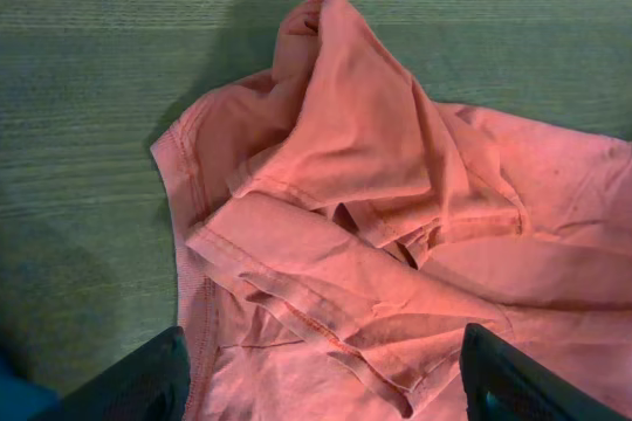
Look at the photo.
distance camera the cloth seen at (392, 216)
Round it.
23 centimeters
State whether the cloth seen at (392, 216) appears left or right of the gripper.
Right
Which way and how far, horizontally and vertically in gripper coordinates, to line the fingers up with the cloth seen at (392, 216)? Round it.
Right 4 centimeters; down 3 centimeters
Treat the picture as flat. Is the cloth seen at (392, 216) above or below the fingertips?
Above
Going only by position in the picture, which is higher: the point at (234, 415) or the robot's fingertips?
The robot's fingertips
